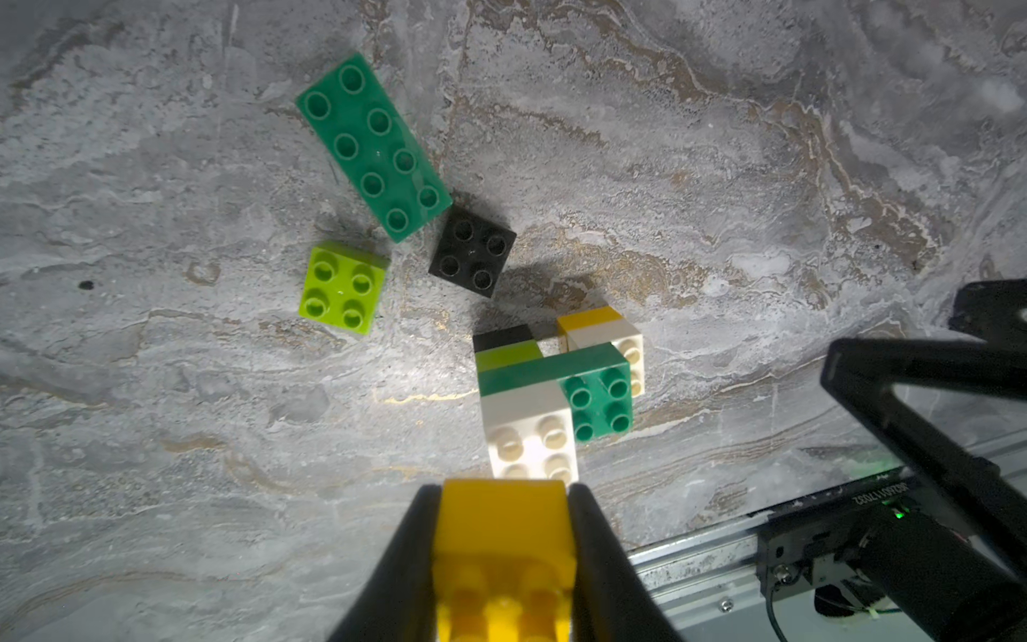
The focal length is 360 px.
**Question:** Is the lime square brick located at 344,284 lost if only the left half of the frame is kept?
(A) no (B) yes
**Answer:** (A) no

**Question:** Suppose two copies of the lime square brick located at 344,284 slid sideways at the same speed in opposite directions. Which way, left or right, is the one that exits the photo last going?
(A) right (B) left
**Answer:** (A) right

**Question:** If you scatter-plot the objects' pixel coordinates on matplotlib's default y-up axes without inverting them, which of the long green brick located at 351,114 or the lime square brick located at 344,284 is plotted lower?
(A) the long green brick (B) the lime square brick
**Answer:** (A) the long green brick

